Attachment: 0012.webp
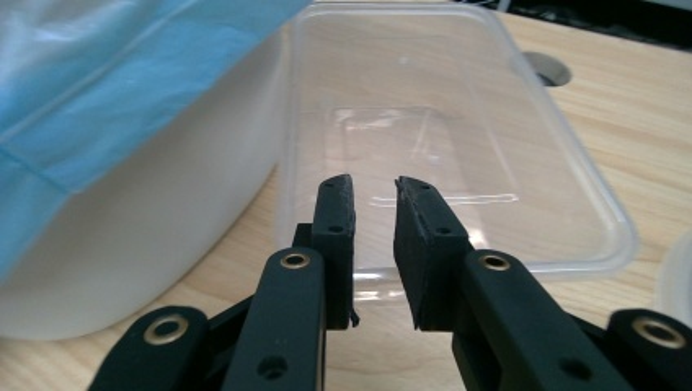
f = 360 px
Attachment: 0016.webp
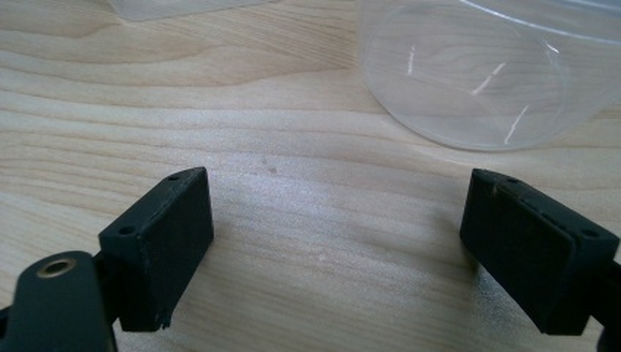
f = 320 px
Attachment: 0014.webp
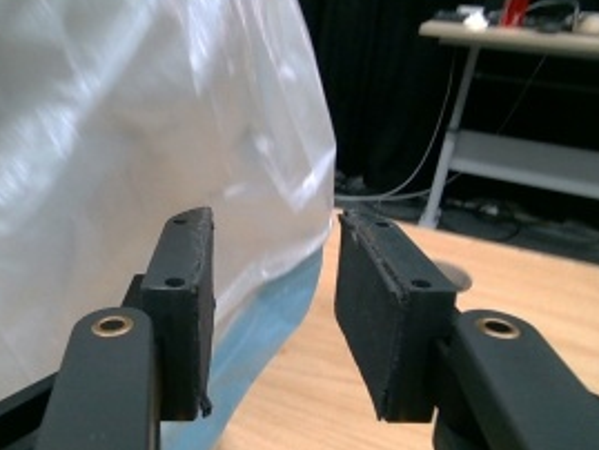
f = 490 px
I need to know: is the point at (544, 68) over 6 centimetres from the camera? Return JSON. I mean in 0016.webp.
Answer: {"result": true}
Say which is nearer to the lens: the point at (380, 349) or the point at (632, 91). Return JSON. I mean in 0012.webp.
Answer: {"result": "point at (380, 349)"}
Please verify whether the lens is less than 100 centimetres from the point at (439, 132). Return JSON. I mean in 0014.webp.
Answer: {"result": false}
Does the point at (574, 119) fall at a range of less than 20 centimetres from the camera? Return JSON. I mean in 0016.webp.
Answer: {"result": true}
